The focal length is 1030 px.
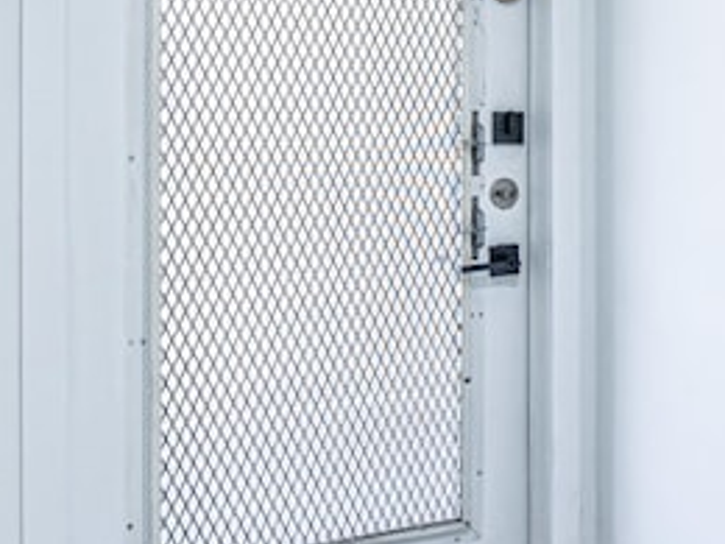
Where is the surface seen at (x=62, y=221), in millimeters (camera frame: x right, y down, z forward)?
(-490, -85, 1861)

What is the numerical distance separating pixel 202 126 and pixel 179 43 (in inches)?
6.1

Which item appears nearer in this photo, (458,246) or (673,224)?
(673,224)

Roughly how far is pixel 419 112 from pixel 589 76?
0.36 metres

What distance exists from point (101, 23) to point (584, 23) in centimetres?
91

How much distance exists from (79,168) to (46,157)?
68 mm

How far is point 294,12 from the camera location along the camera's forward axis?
2001 mm

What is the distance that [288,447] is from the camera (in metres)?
2.06

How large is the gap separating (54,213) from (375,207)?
0.57m

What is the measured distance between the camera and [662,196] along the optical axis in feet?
6.01

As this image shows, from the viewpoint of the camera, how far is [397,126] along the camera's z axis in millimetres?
2066

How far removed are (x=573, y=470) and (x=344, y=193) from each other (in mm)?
736

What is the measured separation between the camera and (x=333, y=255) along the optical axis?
2052mm

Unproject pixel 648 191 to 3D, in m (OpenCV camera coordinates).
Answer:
(0.54, -0.15, 1.89)

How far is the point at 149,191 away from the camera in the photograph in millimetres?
1970

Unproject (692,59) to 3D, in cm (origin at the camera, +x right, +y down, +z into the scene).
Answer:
(57, -37, 171)

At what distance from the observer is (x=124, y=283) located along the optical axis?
1.95 m

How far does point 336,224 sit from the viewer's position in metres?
2.05

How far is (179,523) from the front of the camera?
2036 millimetres
